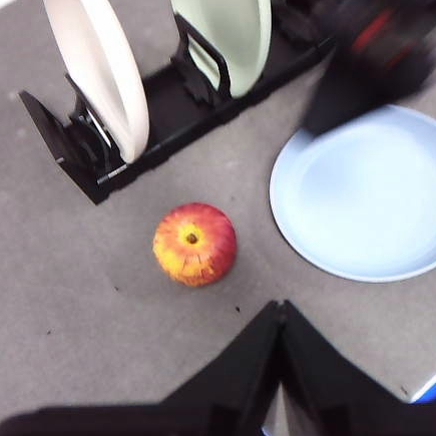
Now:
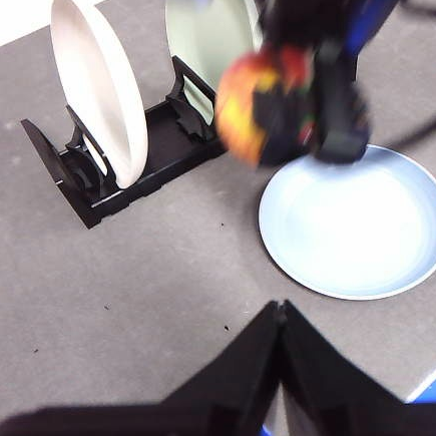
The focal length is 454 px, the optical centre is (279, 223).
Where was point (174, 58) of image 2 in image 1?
[177, 16]
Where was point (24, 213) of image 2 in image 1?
[31, 190]
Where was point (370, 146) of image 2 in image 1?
[393, 107]
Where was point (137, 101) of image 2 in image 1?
[132, 72]
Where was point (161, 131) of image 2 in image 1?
[167, 97]
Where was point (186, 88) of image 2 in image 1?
[192, 48]
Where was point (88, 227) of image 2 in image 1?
[95, 203]
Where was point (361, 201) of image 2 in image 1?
[380, 171]
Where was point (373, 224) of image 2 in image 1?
[393, 195]
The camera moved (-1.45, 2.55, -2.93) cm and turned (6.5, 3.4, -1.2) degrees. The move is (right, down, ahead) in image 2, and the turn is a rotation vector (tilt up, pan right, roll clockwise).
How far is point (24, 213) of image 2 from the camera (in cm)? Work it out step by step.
Match in image 1: (31, 190)
Lens distortion: small
Without the rotation = (31, 190) rotated by (-6.5, -3.4, 1.2) degrees = (-4, 236)
Shift in x = -4 - 24 = -28 px
Pixels from centre = -4 - 279 = -283 px
Depth = (focal length · move right - pixels from centre · move ahead) / shift = (454 · (-1.45) - (-283) · (-2.93)) / (-28) = (-658.3 - 829.19) / (-28) = -1487.49 / (-28) = 53.1 cm
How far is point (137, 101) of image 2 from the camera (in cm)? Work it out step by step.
Match in image 1: (132, 72)
Lens distortion: small
Without the rotation = (132, 72) rotated by (-6.5, -3.4, 1.2) degrees = (109, 122)
Shift in x = 109 - 137 = -28 px
Pixels from centre = 109 - 279 = -170 px
Depth = (focal length · move right - pixels from centre · move ahead) / shift = (454 · (-1.45) - (-170) · (-2.93)) / (-28) = (-658.3 - 498.1) / (-28) = -1156.4 / (-28) = 41.3 cm
